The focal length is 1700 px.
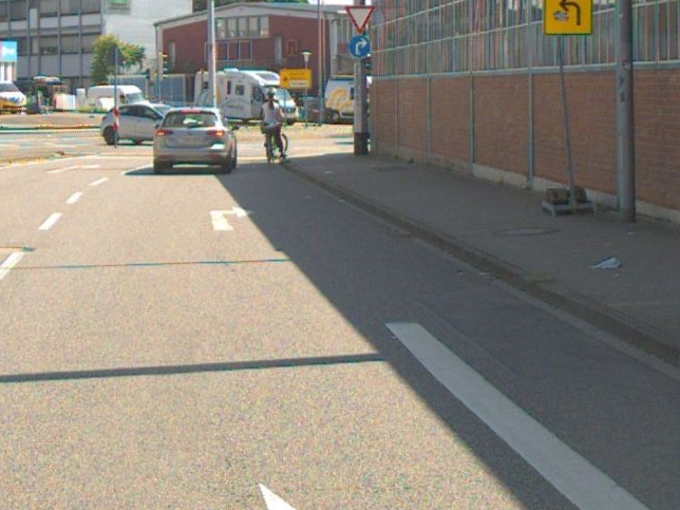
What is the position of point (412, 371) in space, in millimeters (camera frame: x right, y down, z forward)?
(417, 642, 10123)

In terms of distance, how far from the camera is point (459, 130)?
3260 cm

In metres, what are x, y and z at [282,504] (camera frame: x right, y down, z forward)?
(-0.23, 0.94, 6.86)

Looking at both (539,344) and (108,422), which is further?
(539,344)

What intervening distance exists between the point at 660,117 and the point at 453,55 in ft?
44.4

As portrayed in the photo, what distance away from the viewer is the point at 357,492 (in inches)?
274

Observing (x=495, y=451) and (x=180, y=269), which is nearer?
(x=495, y=451)

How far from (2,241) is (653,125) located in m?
7.62

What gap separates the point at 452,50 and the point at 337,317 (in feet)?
68.2

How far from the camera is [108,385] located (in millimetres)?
9502

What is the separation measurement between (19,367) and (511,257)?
7.36 metres

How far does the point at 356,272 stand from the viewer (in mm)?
16140

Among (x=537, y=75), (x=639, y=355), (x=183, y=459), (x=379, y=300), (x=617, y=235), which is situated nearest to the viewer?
(x=183, y=459)

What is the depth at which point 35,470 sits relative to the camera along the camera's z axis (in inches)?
287

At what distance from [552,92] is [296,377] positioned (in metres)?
15.6

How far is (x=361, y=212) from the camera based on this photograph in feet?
81.2

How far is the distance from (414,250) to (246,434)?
10.4m

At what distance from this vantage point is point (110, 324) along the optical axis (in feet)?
40.0

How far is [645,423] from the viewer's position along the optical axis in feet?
28.0

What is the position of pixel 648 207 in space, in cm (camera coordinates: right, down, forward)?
(357, -54, 2019)

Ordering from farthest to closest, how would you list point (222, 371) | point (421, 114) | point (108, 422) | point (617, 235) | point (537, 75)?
point (421, 114) > point (537, 75) > point (617, 235) > point (222, 371) > point (108, 422)

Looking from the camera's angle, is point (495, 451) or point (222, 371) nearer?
point (495, 451)

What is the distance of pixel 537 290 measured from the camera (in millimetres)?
14554
